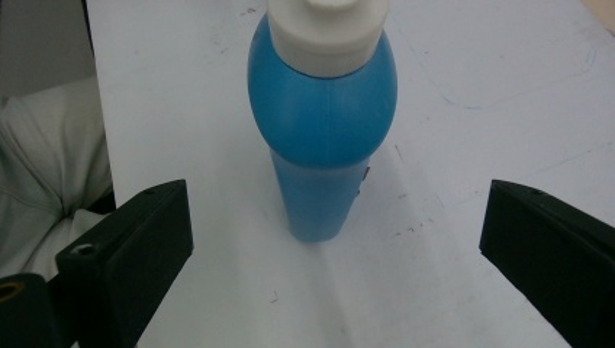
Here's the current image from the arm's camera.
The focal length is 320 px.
Seen from the camera, the bottle at (322, 138) lies at a depth of 0.098 metres.
A straight line from the point at (518, 92) to the bottle at (322, 138) would be 0.286 metres long.
Of the two, the point at (403, 283) and the point at (240, 154), the one nearest the camera is the point at (403, 283).
